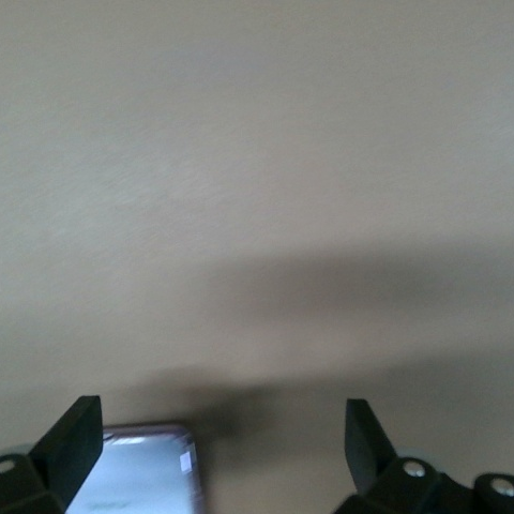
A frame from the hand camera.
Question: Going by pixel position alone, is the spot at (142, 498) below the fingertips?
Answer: Yep.

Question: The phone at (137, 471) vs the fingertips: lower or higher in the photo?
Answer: Lower.

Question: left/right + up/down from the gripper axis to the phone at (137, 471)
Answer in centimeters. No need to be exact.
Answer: 4 centimeters to the left, 3 centimeters down.

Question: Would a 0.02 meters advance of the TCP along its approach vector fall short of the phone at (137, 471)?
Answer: Nope.

